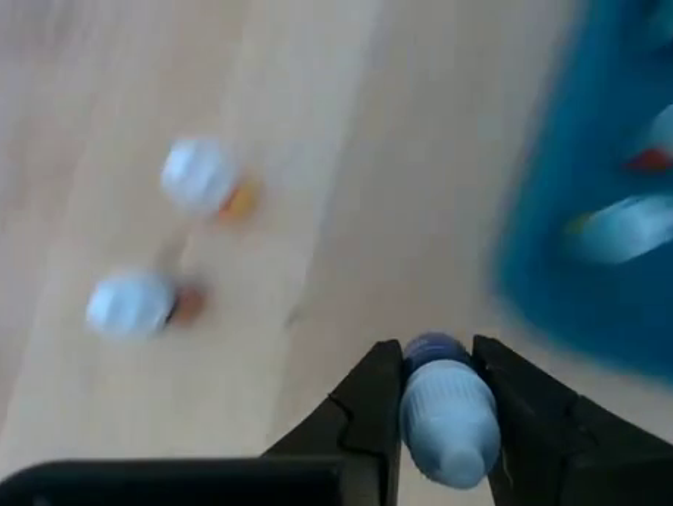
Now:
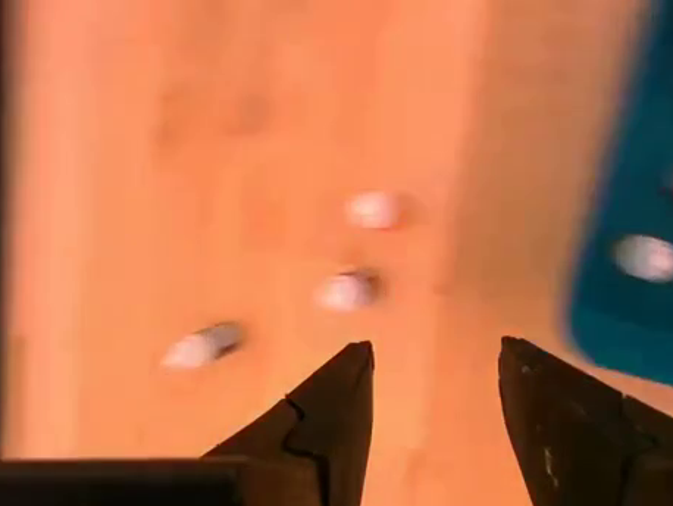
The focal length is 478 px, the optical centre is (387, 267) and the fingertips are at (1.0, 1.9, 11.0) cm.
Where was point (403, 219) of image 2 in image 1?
[248, 201]
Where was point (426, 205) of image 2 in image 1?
[288, 187]
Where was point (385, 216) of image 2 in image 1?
[220, 186]
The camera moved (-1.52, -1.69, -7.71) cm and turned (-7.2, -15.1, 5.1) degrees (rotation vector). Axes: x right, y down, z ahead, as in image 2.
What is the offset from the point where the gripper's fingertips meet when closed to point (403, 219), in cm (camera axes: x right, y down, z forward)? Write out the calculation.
Same point in image 1: (248, 201)
Lens distortion: small
Without the rotation = (248, 201) rotated by (7.2, 15.1, -5.1) degrees = (368, 149)
Shift in y = 149 - 219 = -70 px
Pixels from centre = 149 - 267 = -118 px
Depth = (focal length * move down - pixels from centre * move ahead) / shift = (478 * (-1.69) - (-118) * (-7.71)) / (-70) = (-807.82 - 909.78) / (-70) = -1717.6 / (-70) = 24.5 cm
Right of the camera = (x - centre x) * depth / focal length = (403 - 387) * 24.5 / 478 = 0.8 cm
Down from the camera = (y - centre y) * depth / focal length = (219 - 267) * 24.5 / 478 = -2.5 cm
Offset = (right, down, depth) - fingertips = (0.8, -2.5, 24.5) - (1.0, 1.9, 11.0) = (-0.2, -4.4, 13.5) cm
Between the fingers? no
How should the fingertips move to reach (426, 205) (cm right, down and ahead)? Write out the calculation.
Same point in image 1: (288, 187)
Lens distortion: small
Without the rotation = (288, 187) rotated by (7.2, 15.1, -5.1) degrees = (405, 129)
Shift in y = 129 - 205 = -76 px
Pixels from centre = 129 - 267 = -138 px
Depth = (focal length * move down - pixels from centre * move ahead) / shift = (478 * (-1.69) - (-138) * (-7.71)) / (-76) = (-807.82 - 1063.98) / (-76) = -1871.8 / (-76) = 24.6 cm
Right of the camera = (x - centre x) * depth / focal length = (426 - 387) * 24.6 / 478 = 2.0 cm
Down from the camera = (y - centre y) * depth / focal length = (205 - 267) * 24.6 / 478 = -3.2 cm
Offset = (right, down, depth) - fingertips = (2.0, -3.2, 24.6) - (1.0, 1.9, 11.0) = (1.0, -5.1, 13.6) cm
Between the fingers? no
